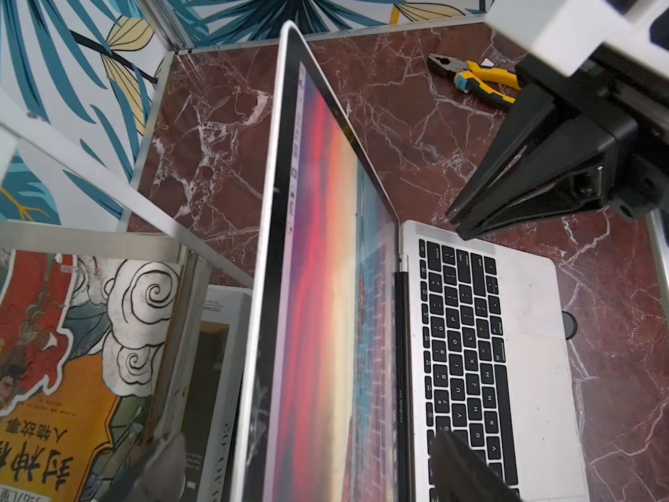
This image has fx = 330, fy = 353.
1. Given the point at column 526, row 381 and the point at column 133, row 150, return the one farther from the camera.
point at column 133, row 150
2. What's the distance between the point at column 476, row 384 and the point at column 133, row 150 (inches)? Number only.
24.6
3. Could you estimate how far the point at column 508, row 91 is from the camera (inches)? Number only.
19.6
4. How far away from the viewer does the point at column 282, row 55 sit (inches)? Number only.
5.4
5. distance camera the point at column 83, row 466
(in inches) Number only.
8.1
